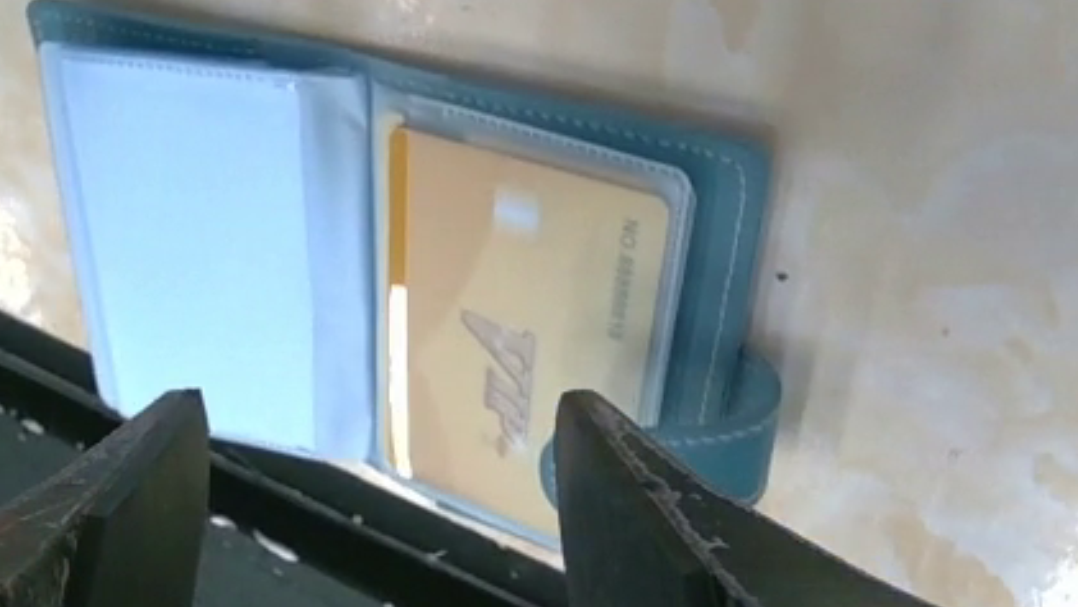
Question: The gold credit card at pixel column 526, row 242 — how wide is it in reality, in mm? A rough figure will do. Use a full sentence.
Answer: The gold credit card at pixel column 526, row 242 has a width of 54 mm.

Question: Camera distance of the gold credit card at pixel column 526, row 242, in mm? A rough figure will do. Use a full sentence.
Answer: In this image, the depth of the gold credit card at pixel column 526, row 242 is roughly 205 mm.

